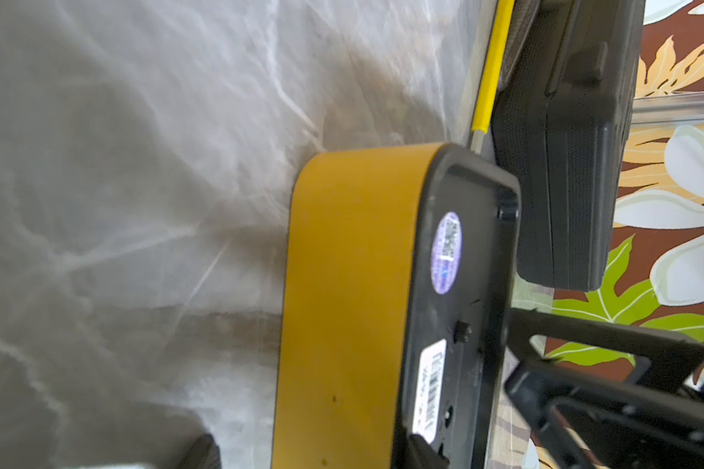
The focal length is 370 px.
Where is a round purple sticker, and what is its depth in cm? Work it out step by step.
Position in the image: (447, 234)
Endpoints: (441, 294), (450, 212)
Span in the image = sqrt((450 - 441)^2 + (294 - 212)^2) = 82 px
Physical span ≈ 2.1 cm
Distance = focal length * physical span / span in the image = 370 * 2.1 / 82 = 9.5 cm
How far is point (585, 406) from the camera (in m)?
0.123
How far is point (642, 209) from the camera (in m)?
0.587
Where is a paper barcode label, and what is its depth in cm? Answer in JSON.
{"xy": [432, 356], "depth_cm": 10.1}
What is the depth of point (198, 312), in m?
0.091
